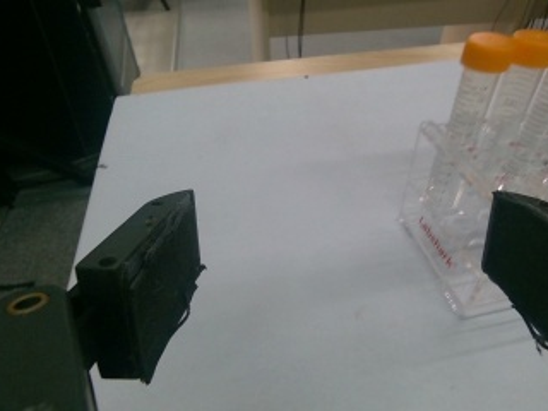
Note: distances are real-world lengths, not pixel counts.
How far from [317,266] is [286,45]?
59.38 inches

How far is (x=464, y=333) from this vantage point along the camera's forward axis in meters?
0.183

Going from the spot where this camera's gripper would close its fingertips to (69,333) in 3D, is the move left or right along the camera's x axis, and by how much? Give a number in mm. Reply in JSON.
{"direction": "left", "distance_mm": 48}

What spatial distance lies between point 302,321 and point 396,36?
254.0cm

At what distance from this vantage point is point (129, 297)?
6.6 cm

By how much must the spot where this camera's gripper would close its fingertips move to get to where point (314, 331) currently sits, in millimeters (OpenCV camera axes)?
(2, 63, 79)

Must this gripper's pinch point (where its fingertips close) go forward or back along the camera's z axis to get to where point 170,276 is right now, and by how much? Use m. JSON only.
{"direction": "back", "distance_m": 0.030}

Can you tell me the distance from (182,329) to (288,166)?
0.148 m

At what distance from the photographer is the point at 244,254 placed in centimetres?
23.0

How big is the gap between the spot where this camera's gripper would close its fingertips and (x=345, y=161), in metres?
0.192

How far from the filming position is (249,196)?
0.270 metres

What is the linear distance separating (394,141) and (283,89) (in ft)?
0.455

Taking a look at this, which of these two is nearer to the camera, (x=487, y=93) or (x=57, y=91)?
(x=487, y=93)

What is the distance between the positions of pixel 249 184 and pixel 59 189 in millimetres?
1376

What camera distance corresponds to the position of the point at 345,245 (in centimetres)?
23.1

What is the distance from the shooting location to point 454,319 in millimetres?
189

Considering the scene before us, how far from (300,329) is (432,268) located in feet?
0.287

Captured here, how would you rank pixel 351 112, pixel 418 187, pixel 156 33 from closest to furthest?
pixel 418 187 < pixel 351 112 < pixel 156 33

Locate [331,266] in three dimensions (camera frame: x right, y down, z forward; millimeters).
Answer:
(35, 36, 220)

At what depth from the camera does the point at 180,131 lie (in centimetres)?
33.9

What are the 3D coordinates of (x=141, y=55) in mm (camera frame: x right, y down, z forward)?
(-822, -936, 2383)

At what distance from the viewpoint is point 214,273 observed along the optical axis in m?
0.221

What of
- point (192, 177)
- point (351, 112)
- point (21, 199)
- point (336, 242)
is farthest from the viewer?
point (21, 199)

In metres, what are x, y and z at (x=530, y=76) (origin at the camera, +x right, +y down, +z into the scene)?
(0.117, -0.059, 0.160)

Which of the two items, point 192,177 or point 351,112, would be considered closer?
point 192,177

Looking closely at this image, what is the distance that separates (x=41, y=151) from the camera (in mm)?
1275

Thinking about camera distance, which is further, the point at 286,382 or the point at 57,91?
the point at 57,91
